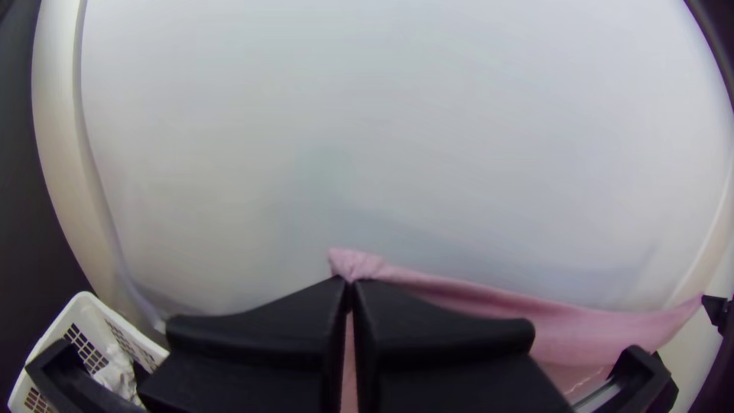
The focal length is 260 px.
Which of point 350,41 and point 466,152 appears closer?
point 350,41

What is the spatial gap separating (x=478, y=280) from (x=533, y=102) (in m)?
0.297

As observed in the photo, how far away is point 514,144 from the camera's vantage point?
0.923 feet

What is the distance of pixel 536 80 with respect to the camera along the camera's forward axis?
232 mm

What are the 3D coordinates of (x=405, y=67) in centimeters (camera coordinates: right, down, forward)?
(6.4, -16.3, 26.2)

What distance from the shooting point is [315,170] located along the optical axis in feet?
1.137

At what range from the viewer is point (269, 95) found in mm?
301

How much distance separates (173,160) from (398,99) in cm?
36.8

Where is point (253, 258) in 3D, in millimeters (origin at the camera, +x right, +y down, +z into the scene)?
(-173, 86, 453)

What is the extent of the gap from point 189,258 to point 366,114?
0.465m

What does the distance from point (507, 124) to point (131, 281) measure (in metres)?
1.024

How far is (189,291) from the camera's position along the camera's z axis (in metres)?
0.559

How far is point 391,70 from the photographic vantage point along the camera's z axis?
0.267m

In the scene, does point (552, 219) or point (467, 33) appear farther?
point (552, 219)

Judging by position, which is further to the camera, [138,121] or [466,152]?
[138,121]

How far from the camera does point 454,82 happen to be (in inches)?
10.22

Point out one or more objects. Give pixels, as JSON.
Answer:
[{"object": "t-shirt", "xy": [466, 295]}]

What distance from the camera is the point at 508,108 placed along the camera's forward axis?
0.260 m
